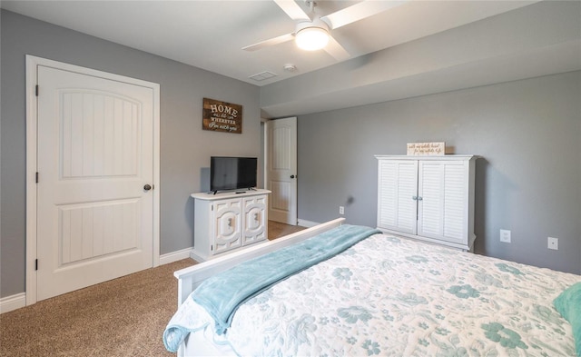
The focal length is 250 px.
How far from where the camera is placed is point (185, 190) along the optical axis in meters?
3.09

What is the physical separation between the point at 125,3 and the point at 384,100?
2.95 meters

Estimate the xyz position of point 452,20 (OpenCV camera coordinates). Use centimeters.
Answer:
(135, -132, 212)

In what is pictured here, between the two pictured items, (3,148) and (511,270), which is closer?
(511,270)

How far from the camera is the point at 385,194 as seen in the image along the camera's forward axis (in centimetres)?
308

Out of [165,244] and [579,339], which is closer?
[579,339]

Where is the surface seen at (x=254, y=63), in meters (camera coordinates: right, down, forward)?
(-0.42, -1.36, 3.00)

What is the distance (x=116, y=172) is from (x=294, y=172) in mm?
2783

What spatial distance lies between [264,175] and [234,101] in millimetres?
1807

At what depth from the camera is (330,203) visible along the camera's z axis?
421cm

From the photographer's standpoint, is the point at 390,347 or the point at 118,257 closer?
the point at 390,347

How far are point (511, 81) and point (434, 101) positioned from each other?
720 millimetres

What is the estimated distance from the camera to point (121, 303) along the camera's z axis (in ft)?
6.83

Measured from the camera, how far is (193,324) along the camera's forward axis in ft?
3.62

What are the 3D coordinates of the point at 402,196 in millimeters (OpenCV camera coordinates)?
(1300, 211, 2943)

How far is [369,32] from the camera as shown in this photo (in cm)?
229

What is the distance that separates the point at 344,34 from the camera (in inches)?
91.7

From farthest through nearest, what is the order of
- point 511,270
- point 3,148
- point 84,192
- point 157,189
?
point 157,189
point 84,192
point 3,148
point 511,270

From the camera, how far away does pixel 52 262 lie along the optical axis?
2.21 m

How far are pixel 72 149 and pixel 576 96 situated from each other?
182 inches

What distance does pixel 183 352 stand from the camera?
4.06 feet

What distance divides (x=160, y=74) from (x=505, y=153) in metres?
3.85

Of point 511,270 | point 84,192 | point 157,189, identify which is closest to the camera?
point 511,270
